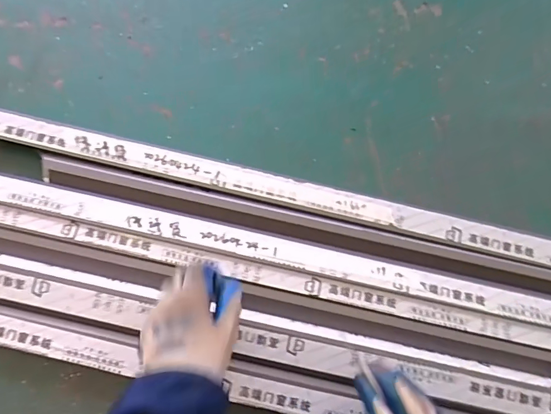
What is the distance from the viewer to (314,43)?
610 millimetres

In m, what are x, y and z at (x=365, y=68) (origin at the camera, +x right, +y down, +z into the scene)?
(0.127, -0.195, 0.606)

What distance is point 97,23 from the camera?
0.59 m

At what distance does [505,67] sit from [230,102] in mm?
391

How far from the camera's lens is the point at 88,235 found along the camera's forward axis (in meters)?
0.48

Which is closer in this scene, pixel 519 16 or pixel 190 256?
pixel 190 256

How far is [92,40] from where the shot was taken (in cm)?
58.8

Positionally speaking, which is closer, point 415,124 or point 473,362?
point 473,362

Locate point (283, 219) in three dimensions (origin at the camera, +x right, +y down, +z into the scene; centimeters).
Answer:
(1.0, 1.6, 50.8)

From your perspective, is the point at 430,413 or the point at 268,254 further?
the point at 268,254

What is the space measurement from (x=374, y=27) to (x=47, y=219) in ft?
1.70

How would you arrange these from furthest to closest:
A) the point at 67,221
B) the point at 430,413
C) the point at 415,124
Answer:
the point at 415,124, the point at 67,221, the point at 430,413

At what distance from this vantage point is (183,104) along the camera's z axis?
566 mm

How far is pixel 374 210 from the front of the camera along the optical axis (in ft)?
1.68

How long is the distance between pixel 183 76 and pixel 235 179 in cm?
18.0

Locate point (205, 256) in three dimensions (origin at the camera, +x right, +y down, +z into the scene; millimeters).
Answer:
(-82, 59, 480)

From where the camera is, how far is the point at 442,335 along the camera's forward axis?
486 mm

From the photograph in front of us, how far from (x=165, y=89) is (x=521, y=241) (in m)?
0.50

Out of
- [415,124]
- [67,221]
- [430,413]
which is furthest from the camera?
[415,124]

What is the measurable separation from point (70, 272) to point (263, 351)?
0.24 meters

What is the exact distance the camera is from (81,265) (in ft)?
1.57

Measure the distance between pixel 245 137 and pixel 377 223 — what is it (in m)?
0.20

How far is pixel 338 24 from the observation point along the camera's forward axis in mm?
621
